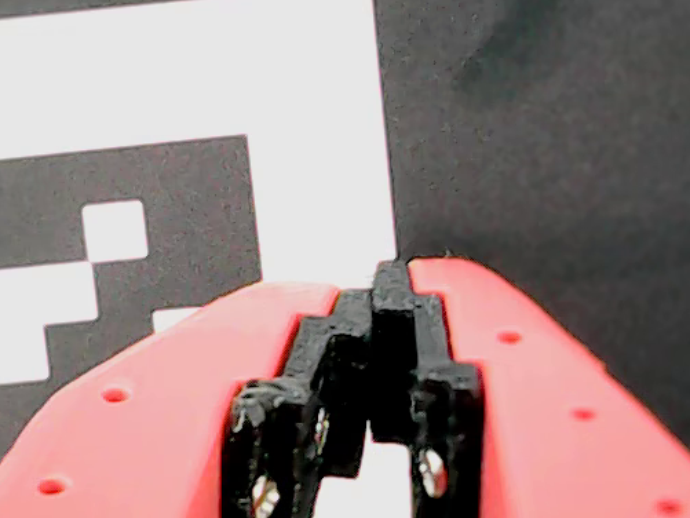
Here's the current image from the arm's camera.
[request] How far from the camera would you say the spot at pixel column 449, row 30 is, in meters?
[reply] 0.069
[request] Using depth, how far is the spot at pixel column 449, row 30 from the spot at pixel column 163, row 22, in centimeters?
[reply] 2.2
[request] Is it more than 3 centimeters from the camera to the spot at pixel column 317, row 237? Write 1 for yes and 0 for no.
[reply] 1
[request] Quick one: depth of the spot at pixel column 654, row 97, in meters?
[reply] 0.069
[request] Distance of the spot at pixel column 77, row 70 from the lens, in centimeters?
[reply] 7.1
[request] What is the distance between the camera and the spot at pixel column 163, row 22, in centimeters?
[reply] 7.0
